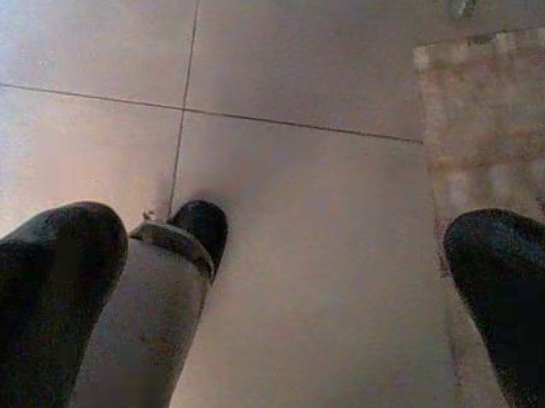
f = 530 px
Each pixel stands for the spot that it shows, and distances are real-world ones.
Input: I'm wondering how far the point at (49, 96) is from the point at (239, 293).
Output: The segment joining the point at (239, 293) and the point at (49, 96) has a length of 0.320 metres.
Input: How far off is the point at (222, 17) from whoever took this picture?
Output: The distance between the lens and the point at (222, 17) is 0.597 metres.
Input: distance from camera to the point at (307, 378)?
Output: The point at (307, 378) is at a depth of 0.641 metres.
